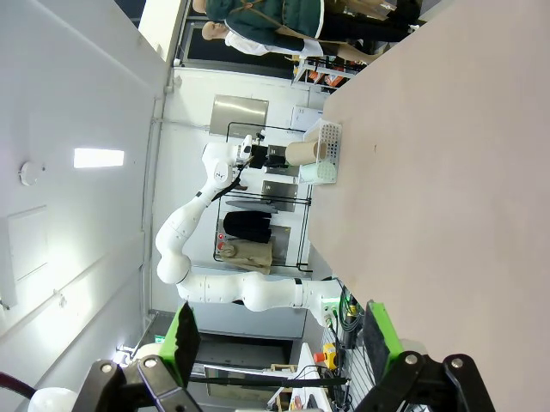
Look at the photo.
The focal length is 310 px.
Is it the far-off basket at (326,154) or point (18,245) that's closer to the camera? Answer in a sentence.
Between the far-off basket at (326,154) and point (18,245), the one more in the foreground is the far-off basket at (326,154).

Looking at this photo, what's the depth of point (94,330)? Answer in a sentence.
The picture puts point (94,330) at a depth of 2.67 metres.

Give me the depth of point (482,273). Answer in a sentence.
The camera sees point (482,273) at a depth of 0.32 metres.

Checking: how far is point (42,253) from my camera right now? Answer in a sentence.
Relative to the camera, point (42,253) sits at a depth of 1.74 metres.

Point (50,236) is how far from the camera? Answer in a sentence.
The estimated depth of point (50,236) from the camera is 1.84 metres.

